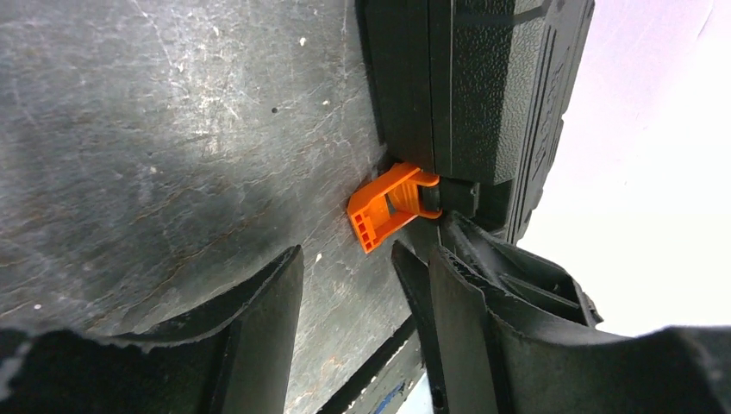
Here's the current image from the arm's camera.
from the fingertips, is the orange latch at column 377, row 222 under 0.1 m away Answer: yes
